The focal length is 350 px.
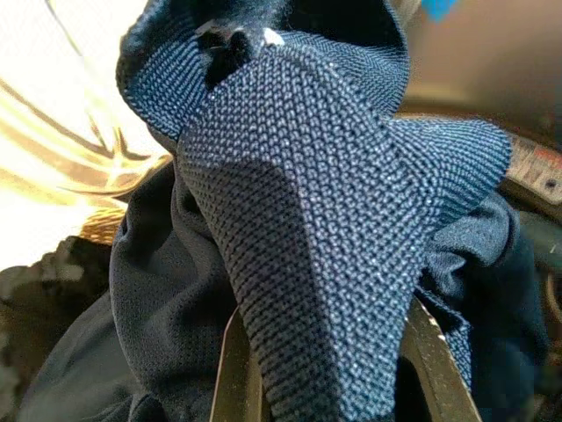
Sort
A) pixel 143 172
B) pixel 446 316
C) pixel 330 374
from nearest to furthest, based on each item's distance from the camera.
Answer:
pixel 330 374 < pixel 446 316 < pixel 143 172

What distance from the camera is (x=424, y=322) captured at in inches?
2.95

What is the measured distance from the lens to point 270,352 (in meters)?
0.07

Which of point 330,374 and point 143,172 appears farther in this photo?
point 143,172

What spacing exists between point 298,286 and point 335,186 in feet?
0.06

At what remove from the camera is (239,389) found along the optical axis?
6.7 centimetres

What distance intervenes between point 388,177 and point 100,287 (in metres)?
0.32

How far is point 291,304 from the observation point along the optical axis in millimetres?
64

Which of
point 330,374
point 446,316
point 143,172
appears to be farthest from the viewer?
point 143,172

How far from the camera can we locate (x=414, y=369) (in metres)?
0.07

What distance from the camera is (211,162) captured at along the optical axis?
7.1 cm

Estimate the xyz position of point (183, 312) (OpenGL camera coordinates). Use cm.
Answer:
(-2.7, -2.8, -9.8)

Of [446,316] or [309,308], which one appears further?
[446,316]

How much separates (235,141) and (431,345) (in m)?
0.06

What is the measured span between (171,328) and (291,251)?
0.178 feet

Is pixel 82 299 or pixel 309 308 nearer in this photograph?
pixel 309 308

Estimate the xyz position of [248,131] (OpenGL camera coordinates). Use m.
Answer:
(-0.006, 0.016, -0.067)

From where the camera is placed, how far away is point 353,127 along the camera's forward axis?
0.210ft

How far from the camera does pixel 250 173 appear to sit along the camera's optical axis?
0.220 ft

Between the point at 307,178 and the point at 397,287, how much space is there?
1.03 inches

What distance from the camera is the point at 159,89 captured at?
71 millimetres

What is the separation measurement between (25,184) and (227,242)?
273 mm

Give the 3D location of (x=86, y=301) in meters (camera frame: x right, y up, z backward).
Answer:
(-0.172, -0.078, -0.307)
